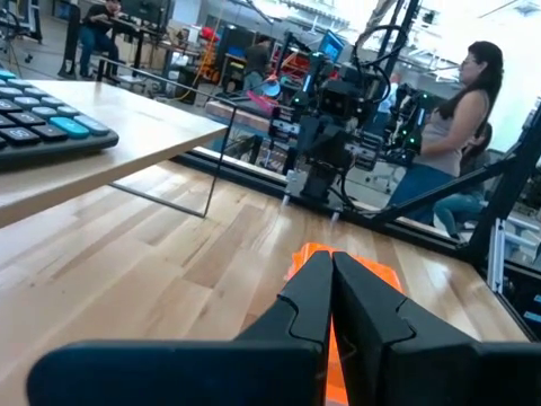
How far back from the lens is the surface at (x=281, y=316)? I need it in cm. About 6.6 cm from the camera.
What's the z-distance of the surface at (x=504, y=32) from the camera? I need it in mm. 3570 mm from the camera.
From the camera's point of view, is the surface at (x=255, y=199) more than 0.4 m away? yes
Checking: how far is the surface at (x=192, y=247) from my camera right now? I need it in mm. Roughly 491 mm.
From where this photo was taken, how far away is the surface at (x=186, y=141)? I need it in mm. About 393 mm.
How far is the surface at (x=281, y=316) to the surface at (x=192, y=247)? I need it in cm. I get 44.0 cm.
